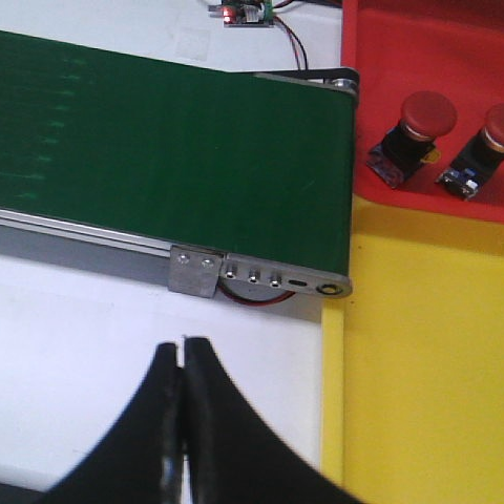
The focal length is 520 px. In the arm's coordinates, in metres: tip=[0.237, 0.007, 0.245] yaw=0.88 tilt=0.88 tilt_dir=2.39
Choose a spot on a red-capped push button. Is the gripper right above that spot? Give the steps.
Red-capped push button: pixel (427, 112)
Where the gripper would land: (166, 480)
Offset right in the picture: about 0.180 m
Offset up in the picture: about 0.224 m
Picture right, in the arm's axes = (cos(yaw), sin(yaw)) = (cos(0.88), sin(0.88)) = (0.637, 0.771)
Picture up, in the arm's axes = (-sin(yaw), cos(yaw)) = (-0.771, 0.637)
Move = offset right * picture right + offset up * picture up = 0.180 * (0.637, 0.771) + 0.224 * (-0.771, 0.637) = (-0.058, 0.281) m
New position = tip + move = (0.237, 0.007) + (-0.058, 0.281) = (0.179, 0.288) m
Distance to move = sqrt((-0.058)^2 + 0.281^2) = 0.287 m
Lined up (within 0.02 m)? 0.287 >= 0.02, so no
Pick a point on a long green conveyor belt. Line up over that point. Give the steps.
Long green conveyor belt: pixel (114, 149)
Where the gripper would land: (166, 480)
Offset right in the picture: about -0.036 m
Offset up in the picture: about 0.196 m
Picture right, in the arm's axes = (cos(yaw), sin(yaw)) = (cos(0.88), sin(0.88)) = (0.637, 0.771)
Picture up, in the arm's axes = (-sin(yaw), cos(yaw)) = (-0.771, 0.637)
Move = offset right * picture right + offset up * picture up = -0.036 * (0.637, 0.771) + 0.196 * (-0.771, 0.637) = (-0.174, 0.097) m
New position = tip + move = (0.237, 0.007) + (-0.174, 0.097) = (0.063, 0.104) m
Distance to move = sqrt((-0.174)^2 + 0.097^2) = 0.199 m
Lined up already (within 0.02 m)? 0.199 >= 0.02, so no
